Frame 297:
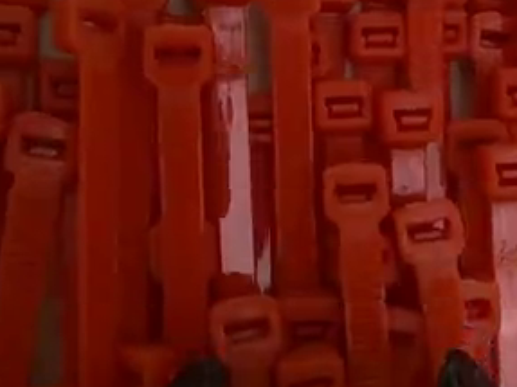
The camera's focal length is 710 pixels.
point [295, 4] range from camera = 10 cm
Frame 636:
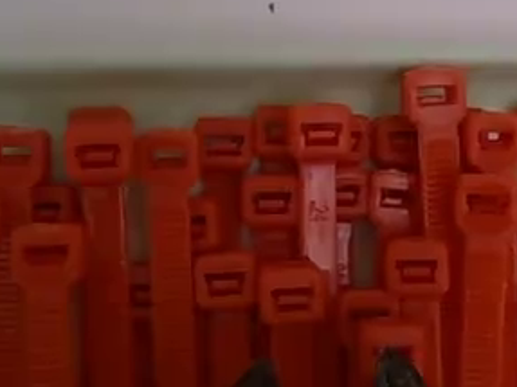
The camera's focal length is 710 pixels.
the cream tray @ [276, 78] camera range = 11 cm
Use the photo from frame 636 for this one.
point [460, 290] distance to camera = 10 cm
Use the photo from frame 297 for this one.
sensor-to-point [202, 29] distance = 10 cm
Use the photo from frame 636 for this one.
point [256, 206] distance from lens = 11 cm
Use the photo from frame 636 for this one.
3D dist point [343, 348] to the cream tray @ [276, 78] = 4 cm
